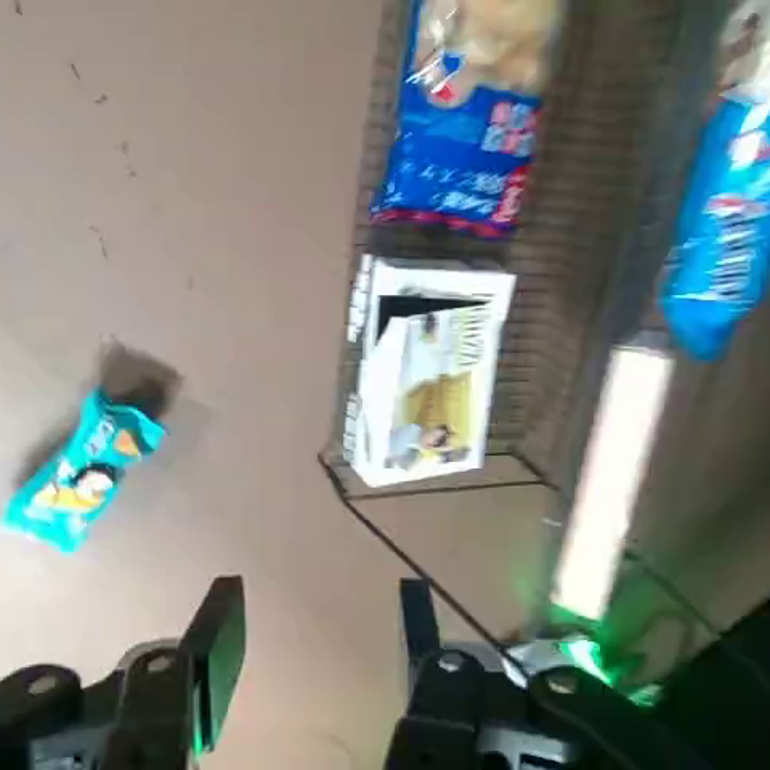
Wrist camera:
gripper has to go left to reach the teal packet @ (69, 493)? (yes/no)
yes
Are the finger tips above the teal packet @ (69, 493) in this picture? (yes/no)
no
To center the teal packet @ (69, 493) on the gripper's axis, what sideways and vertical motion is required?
7.1 inches left / 1.7 inches down
